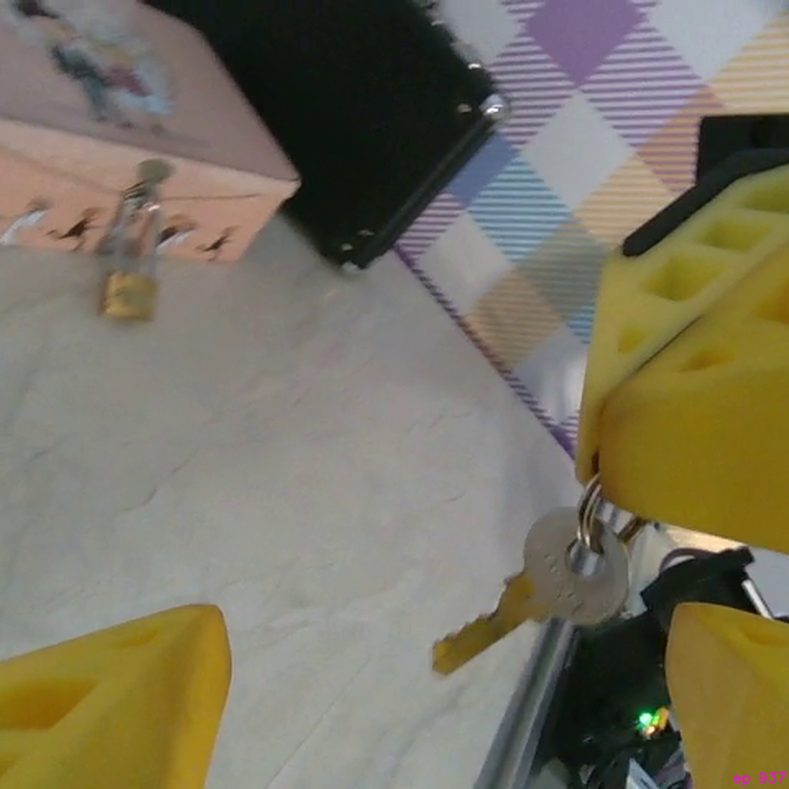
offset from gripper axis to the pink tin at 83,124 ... Left 19 cm, up 5 cm.
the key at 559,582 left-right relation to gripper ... Right.
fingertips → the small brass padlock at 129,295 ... 36 cm.
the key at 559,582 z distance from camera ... 9 cm.
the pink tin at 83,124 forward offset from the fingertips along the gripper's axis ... 30 cm.
